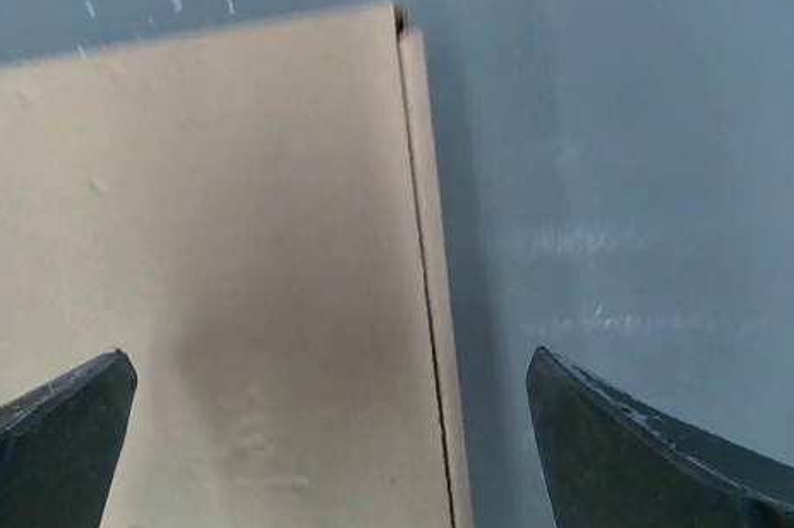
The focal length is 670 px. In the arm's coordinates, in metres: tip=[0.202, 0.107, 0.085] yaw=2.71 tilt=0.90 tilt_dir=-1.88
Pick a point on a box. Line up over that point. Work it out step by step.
Box: pixel (211, 204)
Spot straight below the gripper: (340, 358)
Gap right in the image ≈ -0.031 m
Gap up in the image ≈ 0.037 m
Image right, in the arm's axes = (cos(yaw), sin(yaw)) = (cos(2.71), sin(2.71)) = (-0.908, 0.418)
Image up, in the arm's axes = (-sin(yaw), cos(yaw)) = (-0.418, -0.908)
Move = gap right × image right + gap up × image up = -0.031 × (-0.908, 0.418) + 0.037 × (-0.418, -0.908) = (0.013, -0.047) m
Goal = tip + move = (0.202, 0.107) + (0.013, -0.047) = (0.215, 0.060) m
Length of the move = √(0.013² + (-0.047)²) = 0.049 m
Lined up already (within 0.02 m)? 0.049 ≥ 0.02, so no
